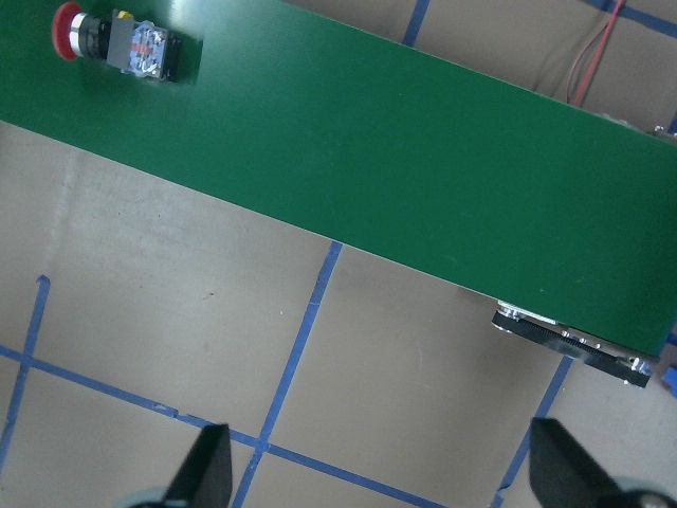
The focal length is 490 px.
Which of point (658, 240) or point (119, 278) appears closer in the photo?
point (658, 240)

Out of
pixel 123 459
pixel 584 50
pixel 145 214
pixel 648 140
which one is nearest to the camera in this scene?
pixel 648 140

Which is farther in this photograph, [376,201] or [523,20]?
[523,20]

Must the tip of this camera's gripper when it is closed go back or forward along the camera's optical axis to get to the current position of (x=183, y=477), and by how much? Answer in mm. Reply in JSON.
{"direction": "back", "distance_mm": 45}

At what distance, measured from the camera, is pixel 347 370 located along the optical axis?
1.534 ft

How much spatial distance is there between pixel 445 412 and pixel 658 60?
14.08 inches

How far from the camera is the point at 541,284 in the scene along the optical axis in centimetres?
37.0

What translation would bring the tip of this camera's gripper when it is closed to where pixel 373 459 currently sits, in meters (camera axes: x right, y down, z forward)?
(0.021, 0.144, 0.323)

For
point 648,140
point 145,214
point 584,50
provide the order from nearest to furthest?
point 648,140, point 584,50, point 145,214

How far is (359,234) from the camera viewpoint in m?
0.368

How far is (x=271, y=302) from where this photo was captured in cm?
45.9

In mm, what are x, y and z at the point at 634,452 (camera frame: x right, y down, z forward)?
(281, 190, 469)

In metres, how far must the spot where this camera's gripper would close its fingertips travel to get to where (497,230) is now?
0.242

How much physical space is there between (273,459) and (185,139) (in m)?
0.318

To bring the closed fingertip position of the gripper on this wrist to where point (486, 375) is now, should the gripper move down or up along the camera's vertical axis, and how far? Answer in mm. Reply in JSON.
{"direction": "down", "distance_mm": 56}

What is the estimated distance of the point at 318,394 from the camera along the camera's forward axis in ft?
1.552

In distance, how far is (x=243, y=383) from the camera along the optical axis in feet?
1.558

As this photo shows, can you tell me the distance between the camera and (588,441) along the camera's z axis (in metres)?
0.469

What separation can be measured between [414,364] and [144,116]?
12.32 inches

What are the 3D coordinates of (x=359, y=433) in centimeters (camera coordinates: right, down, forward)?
(1.8, 17.4, 47.8)

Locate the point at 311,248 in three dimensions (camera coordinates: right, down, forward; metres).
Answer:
(-0.027, -0.005, 0.447)

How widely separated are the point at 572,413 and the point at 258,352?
303 millimetres

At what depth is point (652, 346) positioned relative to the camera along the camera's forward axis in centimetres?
37.5

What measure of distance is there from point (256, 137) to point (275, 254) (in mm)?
124

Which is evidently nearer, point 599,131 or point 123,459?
point 599,131

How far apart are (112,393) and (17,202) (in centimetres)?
20.1

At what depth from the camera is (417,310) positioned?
0.454m
